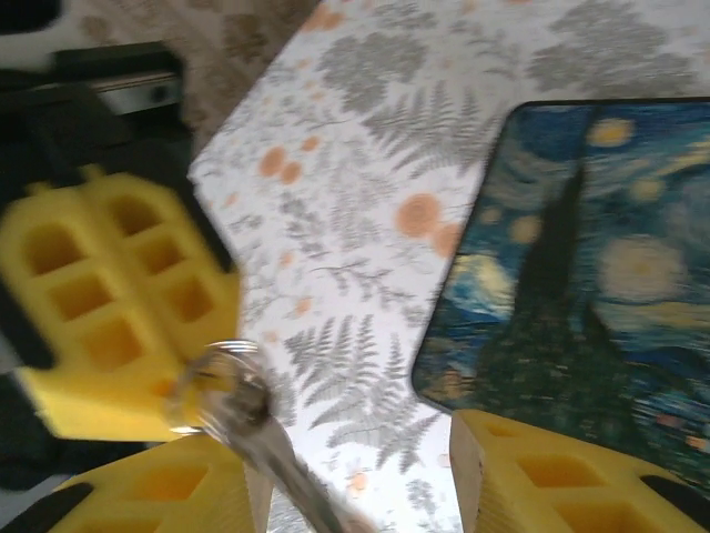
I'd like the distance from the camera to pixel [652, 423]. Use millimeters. I'd say 164 mm.
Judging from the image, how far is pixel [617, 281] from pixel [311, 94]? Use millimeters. About 419 mm.
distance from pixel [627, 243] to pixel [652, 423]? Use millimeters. About 76 mm apart.
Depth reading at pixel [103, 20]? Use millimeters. Depth: 519 mm.
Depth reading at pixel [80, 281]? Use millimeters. 89 mm or so.
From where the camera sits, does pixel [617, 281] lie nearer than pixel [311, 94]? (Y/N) Y.
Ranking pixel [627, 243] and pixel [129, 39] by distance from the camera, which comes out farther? It's pixel [129, 39].
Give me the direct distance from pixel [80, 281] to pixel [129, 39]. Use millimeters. Around 587 mm.
